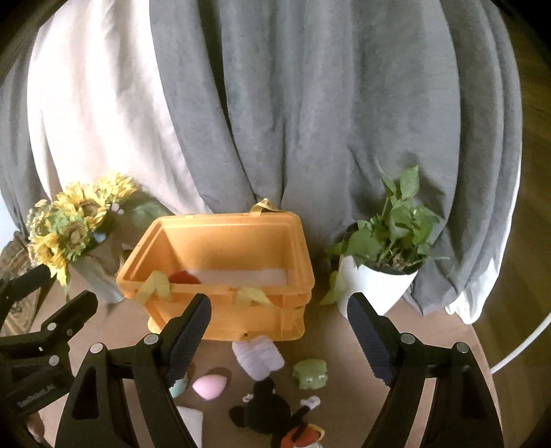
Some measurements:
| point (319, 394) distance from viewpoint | 25.8 cm. |
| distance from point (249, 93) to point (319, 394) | 47.3 cm. |
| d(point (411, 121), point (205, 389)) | 49.8 cm. |
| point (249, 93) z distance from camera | 27.0 cm. |
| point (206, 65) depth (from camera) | 22.4 cm. |
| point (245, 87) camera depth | 26.2 cm. |
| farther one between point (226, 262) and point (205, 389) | Point (226, 262). |
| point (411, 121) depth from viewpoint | 24.0 cm. |
